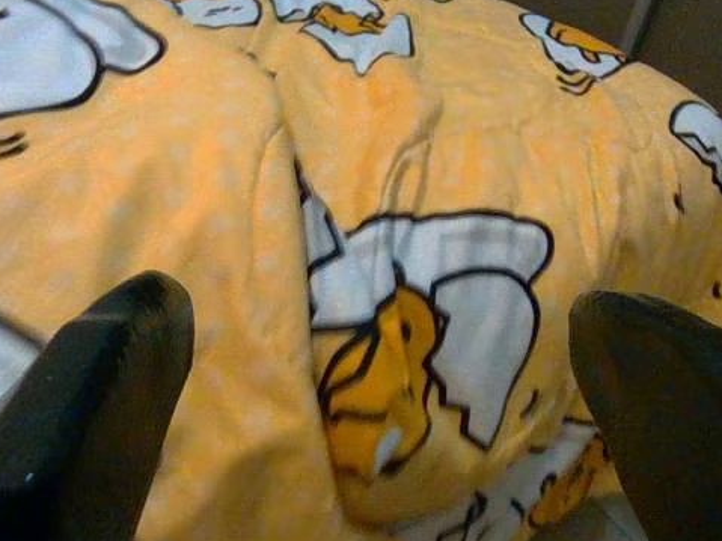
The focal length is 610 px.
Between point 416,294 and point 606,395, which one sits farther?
point 416,294

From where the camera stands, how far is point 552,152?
48.0 cm

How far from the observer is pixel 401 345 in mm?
338

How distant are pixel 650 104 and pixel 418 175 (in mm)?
297

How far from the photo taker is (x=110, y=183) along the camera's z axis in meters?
0.301

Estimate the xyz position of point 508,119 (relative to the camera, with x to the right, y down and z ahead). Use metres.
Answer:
(0.118, -0.121, 0.497)

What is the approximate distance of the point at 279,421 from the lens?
0.290 metres

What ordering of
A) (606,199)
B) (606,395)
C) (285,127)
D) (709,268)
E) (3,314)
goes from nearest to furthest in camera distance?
(606,395), (3,314), (285,127), (606,199), (709,268)

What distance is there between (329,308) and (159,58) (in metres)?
0.206

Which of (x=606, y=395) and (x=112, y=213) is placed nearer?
(x=606, y=395)

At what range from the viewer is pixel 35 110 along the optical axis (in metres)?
0.342

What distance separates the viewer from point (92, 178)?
0.302 meters

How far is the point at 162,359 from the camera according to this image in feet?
0.291

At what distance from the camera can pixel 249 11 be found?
590mm

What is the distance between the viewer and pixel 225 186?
309 mm

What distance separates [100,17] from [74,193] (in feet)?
0.558

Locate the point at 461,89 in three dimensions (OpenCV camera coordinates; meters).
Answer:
(0.084, -0.151, 0.517)

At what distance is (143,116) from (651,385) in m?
0.318

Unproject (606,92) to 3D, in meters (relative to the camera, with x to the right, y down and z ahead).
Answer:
(0.225, -0.164, 0.572)

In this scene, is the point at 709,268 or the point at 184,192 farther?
the point at 709,268

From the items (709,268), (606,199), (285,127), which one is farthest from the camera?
(709,268)

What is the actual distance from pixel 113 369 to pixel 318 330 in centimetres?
23.5

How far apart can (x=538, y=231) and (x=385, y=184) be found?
0.384 ft
